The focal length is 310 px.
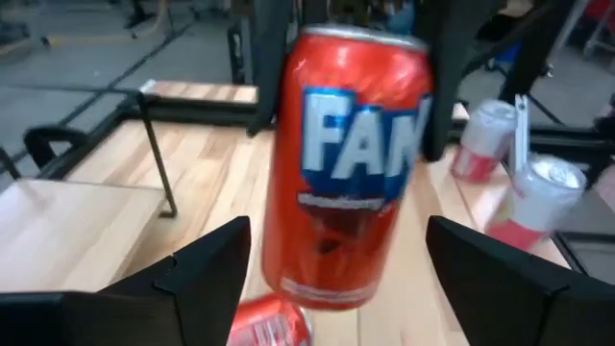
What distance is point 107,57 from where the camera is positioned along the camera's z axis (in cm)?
266.5

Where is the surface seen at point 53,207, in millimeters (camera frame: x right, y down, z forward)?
(-312, 38, 373)

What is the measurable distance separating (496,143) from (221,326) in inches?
20.62

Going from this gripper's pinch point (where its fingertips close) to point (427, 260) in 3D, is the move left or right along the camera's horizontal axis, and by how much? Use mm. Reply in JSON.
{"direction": "right", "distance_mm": 139}

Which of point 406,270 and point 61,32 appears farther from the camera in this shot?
point 61,32

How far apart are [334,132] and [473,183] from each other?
20.59 inches

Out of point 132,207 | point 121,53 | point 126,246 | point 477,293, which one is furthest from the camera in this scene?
point 121,53

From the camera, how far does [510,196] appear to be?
379 millimetres

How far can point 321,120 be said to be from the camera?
8.9cm

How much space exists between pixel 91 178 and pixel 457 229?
0.547 m

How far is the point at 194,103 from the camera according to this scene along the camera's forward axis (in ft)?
2.103

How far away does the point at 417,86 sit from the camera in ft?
0.300

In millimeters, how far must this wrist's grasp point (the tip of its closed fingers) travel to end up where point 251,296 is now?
272

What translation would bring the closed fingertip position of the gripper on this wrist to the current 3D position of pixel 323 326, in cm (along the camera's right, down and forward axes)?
(0.4, 13.7, 21.2)

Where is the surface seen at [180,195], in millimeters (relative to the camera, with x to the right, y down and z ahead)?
(-197, 30, 471)

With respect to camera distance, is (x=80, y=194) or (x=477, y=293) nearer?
(x=477, y=293)

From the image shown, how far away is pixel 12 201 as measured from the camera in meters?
0.378

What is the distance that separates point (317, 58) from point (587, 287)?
0.266 feet

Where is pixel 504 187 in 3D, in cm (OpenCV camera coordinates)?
(33.1, 2.0, 52.7)

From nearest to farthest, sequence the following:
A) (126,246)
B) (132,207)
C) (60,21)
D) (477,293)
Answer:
1. (477,293)
2. (126,246)
3. (132,207)
4. (60,21)

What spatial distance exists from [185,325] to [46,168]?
54.0 centimetres

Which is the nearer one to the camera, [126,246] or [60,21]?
[126,246]

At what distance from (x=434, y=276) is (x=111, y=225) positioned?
1.271 feet

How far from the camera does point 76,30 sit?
3019mm

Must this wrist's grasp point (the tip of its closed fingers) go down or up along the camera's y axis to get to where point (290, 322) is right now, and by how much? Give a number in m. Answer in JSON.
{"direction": "down", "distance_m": 0.106}

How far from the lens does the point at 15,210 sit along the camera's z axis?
36.7 centimetres

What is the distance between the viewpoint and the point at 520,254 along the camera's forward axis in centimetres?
7.5
